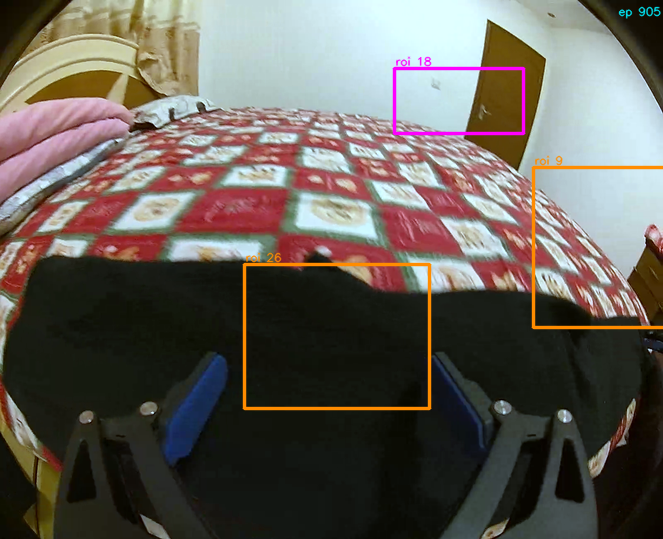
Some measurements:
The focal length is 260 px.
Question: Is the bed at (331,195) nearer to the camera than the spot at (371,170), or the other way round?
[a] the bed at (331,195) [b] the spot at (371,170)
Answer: [a] the bed at (331,195)

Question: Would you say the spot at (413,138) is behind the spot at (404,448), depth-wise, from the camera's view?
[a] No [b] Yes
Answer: [b] Yes

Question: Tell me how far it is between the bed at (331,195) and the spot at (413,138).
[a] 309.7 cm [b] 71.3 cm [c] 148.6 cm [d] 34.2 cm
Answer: [b] 71.3 cm

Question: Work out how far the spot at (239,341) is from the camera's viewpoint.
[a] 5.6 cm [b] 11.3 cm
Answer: [b] 11.3 cm

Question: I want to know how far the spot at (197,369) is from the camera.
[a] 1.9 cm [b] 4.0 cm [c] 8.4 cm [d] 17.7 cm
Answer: [c] 8.4 cm

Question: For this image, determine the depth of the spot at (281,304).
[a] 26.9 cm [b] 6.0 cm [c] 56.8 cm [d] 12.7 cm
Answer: [d] 12.7 cm

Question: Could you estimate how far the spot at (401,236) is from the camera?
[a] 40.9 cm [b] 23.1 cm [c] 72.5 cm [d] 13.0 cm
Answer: [b] 23.1 cm

